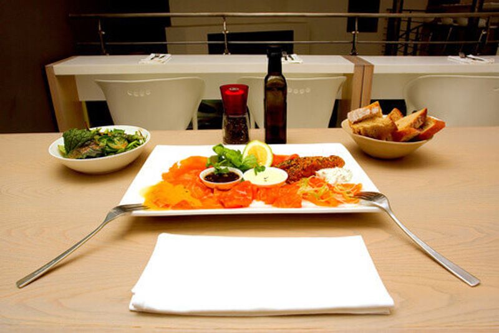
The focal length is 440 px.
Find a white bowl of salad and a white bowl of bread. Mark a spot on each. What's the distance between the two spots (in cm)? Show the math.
White bowl of salad: pixel (100, 147), depth ~ 59.6 cm
White bowl of bread: pixel (390, 130), depth ~ 60.7 cm
Difference across the image ~ 39.5 cm
Depth difference = 60.7 - 59.6 = 1.1 cm
Straight-line distance = sqrt(difference across the image**2 + depth difference**2) = sqrt(39.5**2 + 1.1**2) = 39.5 cm
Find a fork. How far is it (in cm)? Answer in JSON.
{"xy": [69, 251], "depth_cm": 43.5}
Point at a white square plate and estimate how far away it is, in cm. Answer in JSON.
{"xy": [183, 152], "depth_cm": 65.0}
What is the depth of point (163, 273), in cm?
40.1
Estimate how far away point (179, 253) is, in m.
0.425
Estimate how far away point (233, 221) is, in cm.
49.7
